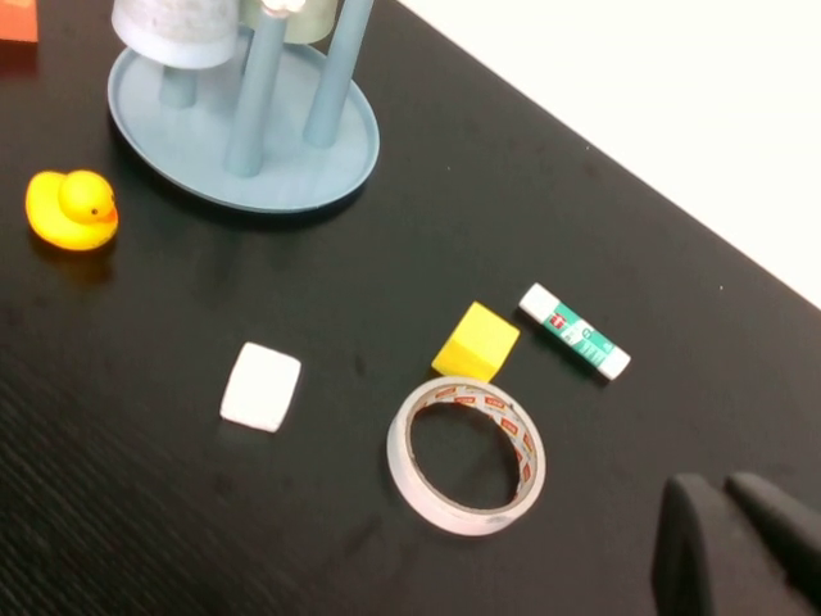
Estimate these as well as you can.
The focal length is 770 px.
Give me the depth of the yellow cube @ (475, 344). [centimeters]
47.3
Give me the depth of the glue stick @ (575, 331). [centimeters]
53.7
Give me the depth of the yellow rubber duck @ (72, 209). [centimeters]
44.4
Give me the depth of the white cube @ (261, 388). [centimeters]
42.3
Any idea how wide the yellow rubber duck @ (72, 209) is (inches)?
2.0
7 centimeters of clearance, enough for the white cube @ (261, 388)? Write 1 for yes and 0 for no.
1
